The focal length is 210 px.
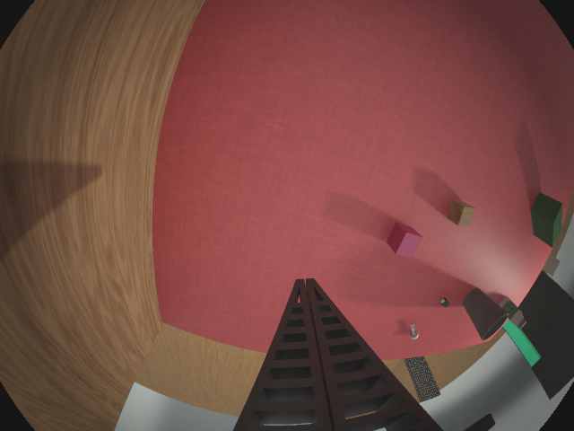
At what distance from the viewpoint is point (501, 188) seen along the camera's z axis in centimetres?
20.8

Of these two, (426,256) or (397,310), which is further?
(397,310)

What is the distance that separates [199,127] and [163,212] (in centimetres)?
11.4

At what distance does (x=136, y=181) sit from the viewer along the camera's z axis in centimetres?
17.5

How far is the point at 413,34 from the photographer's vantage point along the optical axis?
0.462 feet

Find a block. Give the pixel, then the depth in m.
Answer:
(404, 240), 0.207 m

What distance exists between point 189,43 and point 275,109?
13.1cm

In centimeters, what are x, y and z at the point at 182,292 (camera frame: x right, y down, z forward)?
(-16.2, 11.9, 27.6)

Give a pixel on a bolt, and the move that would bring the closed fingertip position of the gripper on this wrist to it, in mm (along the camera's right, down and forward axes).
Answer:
(413, 333), offset (242, 197, 197)

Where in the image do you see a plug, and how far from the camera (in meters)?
(444, 302), 0.282 meters

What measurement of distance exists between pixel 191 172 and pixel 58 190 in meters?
0.144

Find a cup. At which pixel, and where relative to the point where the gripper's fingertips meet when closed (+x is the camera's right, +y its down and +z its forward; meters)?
[484, 313], offset (0.367, 0.150, 0.119)

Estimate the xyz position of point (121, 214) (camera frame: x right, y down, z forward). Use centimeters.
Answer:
(-16.7, -0.1, 16.1)

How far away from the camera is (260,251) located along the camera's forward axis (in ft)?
0.805

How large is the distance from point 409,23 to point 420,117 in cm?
12.3

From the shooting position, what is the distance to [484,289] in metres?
0.295

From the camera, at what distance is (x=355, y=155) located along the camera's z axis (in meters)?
0.202

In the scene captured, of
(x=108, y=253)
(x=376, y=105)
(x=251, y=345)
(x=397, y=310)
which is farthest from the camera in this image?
(x=251, y=345)

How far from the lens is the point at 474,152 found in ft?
0.627

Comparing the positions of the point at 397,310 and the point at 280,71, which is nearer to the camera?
the point at 280,71

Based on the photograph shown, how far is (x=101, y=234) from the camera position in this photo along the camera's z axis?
13.4 centimetres
